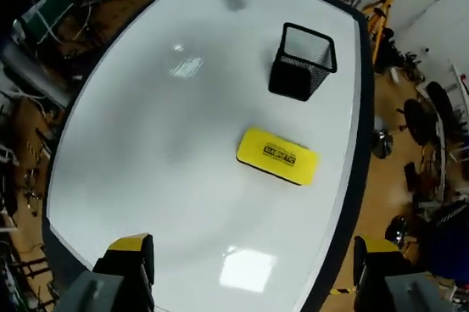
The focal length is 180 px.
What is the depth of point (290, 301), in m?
0.23
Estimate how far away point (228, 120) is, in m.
0.27
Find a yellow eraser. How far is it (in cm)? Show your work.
Location: (263, 150)
Endpoints: (241, 141), (314, 171)
Apparent size = sqrt((314 - 241)**2 + (171 - 141)**2) = 79 px
True size ~ 11.0 cm
Distance from the camera = focal length * true size / apparent size = 180 * 11.0 / 79 = 25.1 cm
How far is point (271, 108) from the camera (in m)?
0.28
